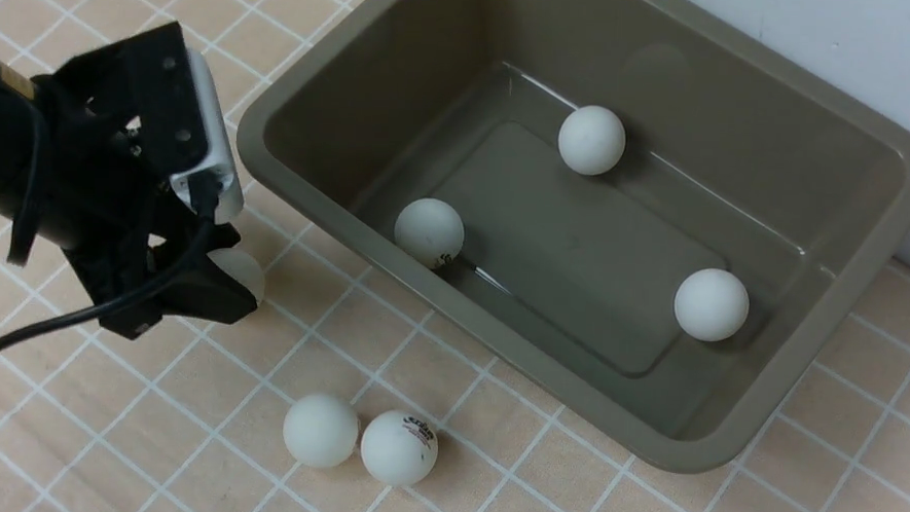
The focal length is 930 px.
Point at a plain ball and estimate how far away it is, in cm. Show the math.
Location: (591, 135)
Endpoints: (592, 106), (592, 175)
Span in pixels = 175 - 106 = 69 px
True span ≈ 4.0 cm
Depth = focal length · true span / span in pixels = 930 · 4.0 / 69 = 53.9 cm
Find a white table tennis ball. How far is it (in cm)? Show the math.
Location: (711, 304)
Endpoints: (685, 331), (737, 279)
Span in pixels = √((737 - 685)² + (331 - 279)²) = 74 px
True span ≈ 4.0 cm
Depth = focal length · true span / span in pixels = 930 · 4.0 / 74 = 50.3 cm
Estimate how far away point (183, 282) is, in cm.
45.1
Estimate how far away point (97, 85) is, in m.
0.411
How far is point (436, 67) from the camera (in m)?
0.576
